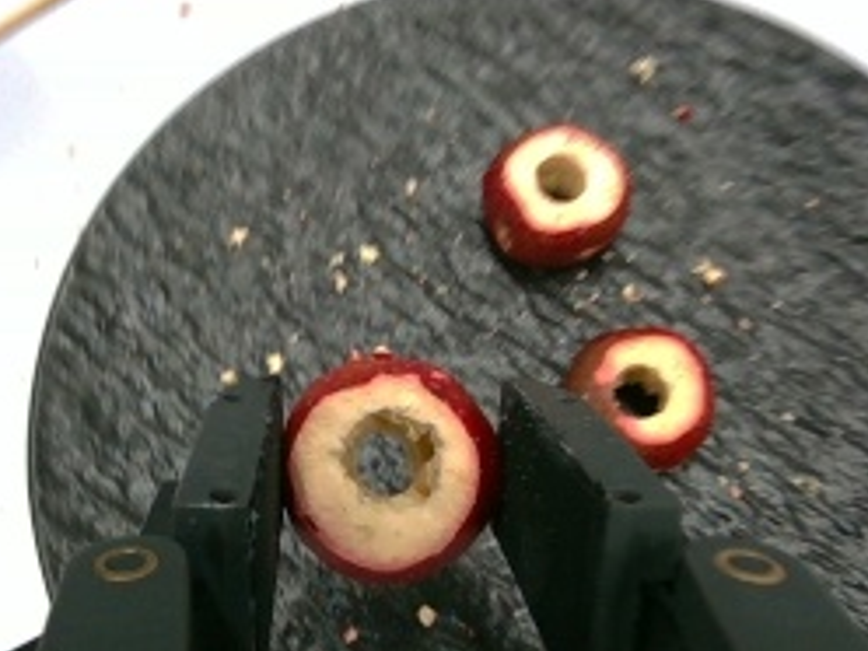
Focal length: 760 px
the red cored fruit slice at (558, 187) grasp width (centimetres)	3.0
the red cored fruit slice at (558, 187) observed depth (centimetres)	16.5
